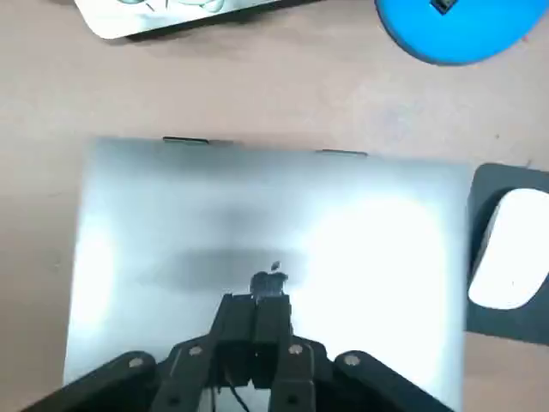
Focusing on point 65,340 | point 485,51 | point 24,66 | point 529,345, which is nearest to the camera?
point 485,51

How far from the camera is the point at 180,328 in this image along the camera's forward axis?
0.26 metres

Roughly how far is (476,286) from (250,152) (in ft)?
0.76

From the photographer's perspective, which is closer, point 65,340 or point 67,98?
point 67,98

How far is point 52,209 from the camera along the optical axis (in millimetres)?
327

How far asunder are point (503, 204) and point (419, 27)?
0.16m

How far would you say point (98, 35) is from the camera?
0.29 metres

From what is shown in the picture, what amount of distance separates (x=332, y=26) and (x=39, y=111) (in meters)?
0.28

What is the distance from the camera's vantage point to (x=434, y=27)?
0.26m

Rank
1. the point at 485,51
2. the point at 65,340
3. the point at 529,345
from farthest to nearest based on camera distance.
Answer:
the point at 65,340 → the point at 529,345 → the point at 485,51

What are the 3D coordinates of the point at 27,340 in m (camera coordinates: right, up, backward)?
(-0.275, -0.144, -0.362)

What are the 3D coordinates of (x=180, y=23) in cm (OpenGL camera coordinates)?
(-8.3, 16.0, -28.3)

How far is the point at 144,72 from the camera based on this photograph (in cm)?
29.4

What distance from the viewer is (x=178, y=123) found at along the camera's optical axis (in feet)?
0.99

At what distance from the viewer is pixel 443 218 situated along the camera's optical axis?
0.876ft

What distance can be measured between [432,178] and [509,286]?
0.12m

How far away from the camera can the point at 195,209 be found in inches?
10.65

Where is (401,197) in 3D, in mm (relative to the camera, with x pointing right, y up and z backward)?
(101, 9, -269)

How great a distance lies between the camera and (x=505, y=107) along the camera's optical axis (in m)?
0.28

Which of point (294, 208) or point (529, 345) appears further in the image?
point (529, 345)

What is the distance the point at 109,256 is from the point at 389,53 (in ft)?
0.94

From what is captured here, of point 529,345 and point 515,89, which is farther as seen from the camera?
point 529,345

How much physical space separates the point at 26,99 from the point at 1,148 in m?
0.06
